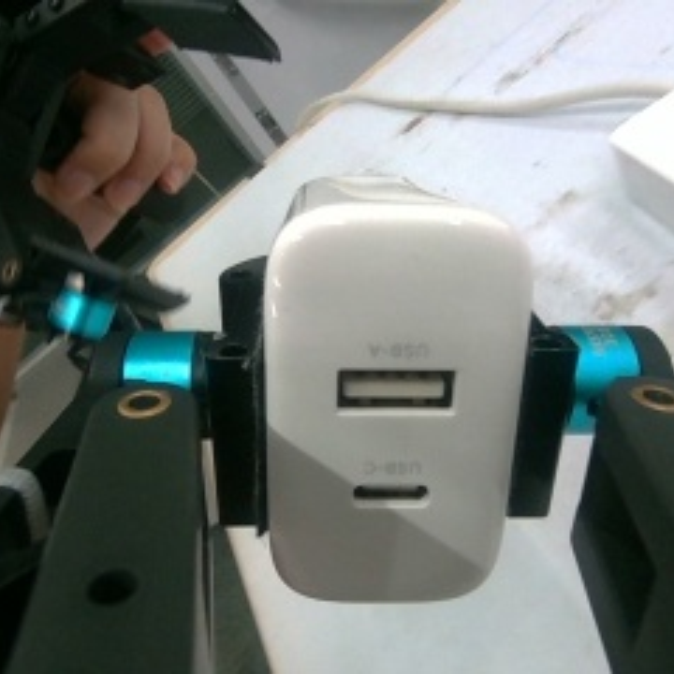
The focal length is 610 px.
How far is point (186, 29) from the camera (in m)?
0.16
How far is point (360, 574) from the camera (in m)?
0.09
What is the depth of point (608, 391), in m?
0.08
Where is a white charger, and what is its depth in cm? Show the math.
Pixel: (397, 285)
Edge pixels: (265, 388), (520, 388)
Size in the image = 520 - 265 = 255 px
Real size ~ 3.4 cm
Depth = focal length * real size / size in the image = 610 * 3.4 / 255 = 8.1 cm
